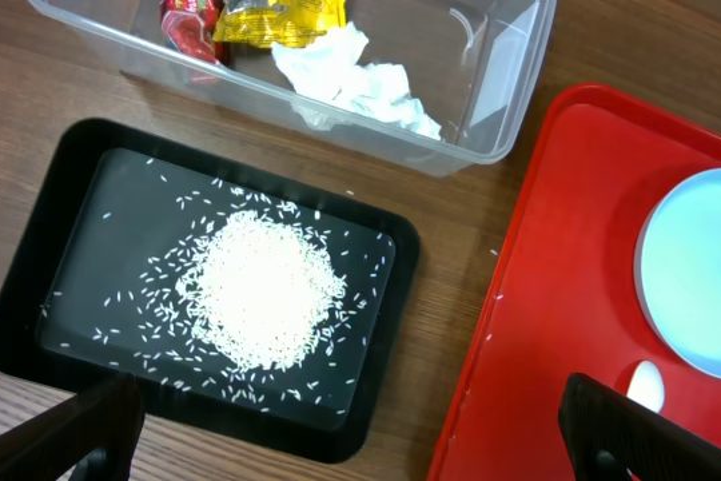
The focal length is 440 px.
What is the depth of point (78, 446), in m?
0.074
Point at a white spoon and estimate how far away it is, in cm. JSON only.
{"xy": [645, 388], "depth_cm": 36.9}
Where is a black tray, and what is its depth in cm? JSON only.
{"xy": [20, 321], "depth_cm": 30.5}
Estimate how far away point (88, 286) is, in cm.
32.8
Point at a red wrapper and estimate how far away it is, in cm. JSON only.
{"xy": [187, 20], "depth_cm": 31.3}
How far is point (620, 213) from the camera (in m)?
0.387
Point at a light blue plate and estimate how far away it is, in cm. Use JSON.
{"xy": [714, 274], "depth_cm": 39.1}
